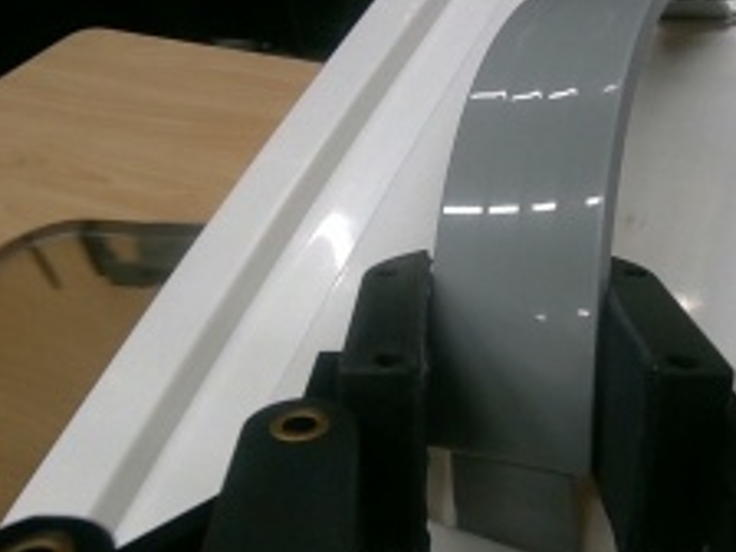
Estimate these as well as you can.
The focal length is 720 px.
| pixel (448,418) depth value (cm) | 9.5 |
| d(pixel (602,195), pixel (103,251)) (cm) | 44.2 |
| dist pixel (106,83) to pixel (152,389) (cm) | 60.1 |
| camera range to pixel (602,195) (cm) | 8.7 |
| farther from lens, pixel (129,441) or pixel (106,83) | pixel (106,83) |
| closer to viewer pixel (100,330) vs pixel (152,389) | pixel (152,389) |
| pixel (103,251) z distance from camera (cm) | 48.1 |
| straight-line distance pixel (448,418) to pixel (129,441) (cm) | 5.6 |
